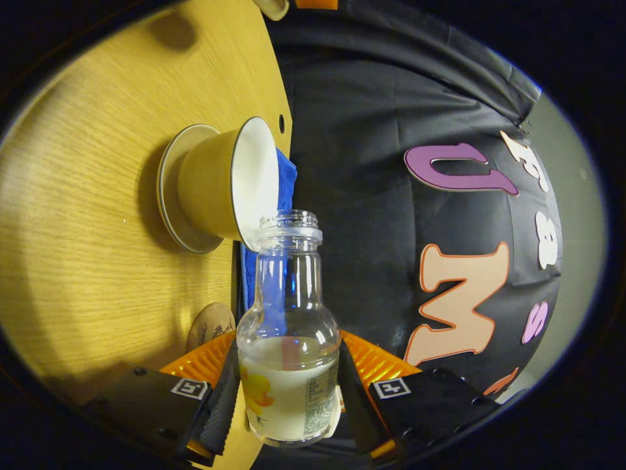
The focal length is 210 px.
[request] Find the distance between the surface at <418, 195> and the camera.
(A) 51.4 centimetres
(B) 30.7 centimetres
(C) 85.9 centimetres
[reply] A
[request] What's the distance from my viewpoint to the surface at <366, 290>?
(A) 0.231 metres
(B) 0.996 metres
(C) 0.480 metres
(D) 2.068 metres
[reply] C
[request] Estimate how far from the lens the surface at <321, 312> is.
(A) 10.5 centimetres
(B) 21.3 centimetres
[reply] A
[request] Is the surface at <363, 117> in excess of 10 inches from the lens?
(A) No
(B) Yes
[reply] B
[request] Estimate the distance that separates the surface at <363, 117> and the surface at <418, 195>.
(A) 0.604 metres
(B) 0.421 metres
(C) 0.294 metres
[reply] C
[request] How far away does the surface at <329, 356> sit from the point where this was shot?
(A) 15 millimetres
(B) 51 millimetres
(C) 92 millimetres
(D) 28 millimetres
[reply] C
